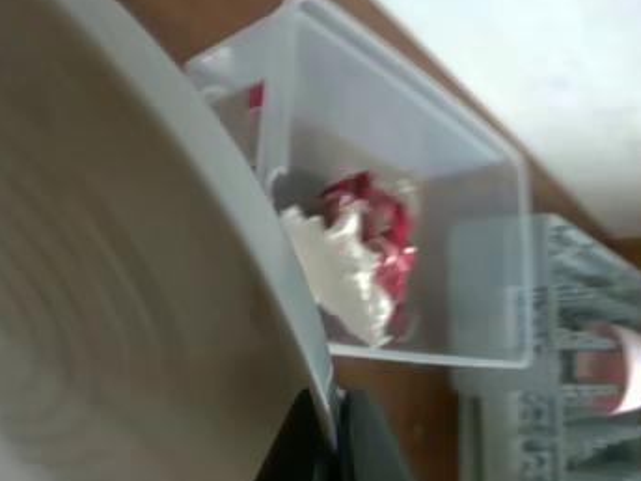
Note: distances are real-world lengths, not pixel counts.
How far off is the spot at (351,110) from the spot at (299,239)?

12.5 cm

How far off is the spot at (248,32) from the spot at (192,6)?

9.5 cm

How far off is the spot at (548,178) from the spot at (397,146)?

44.5 cm

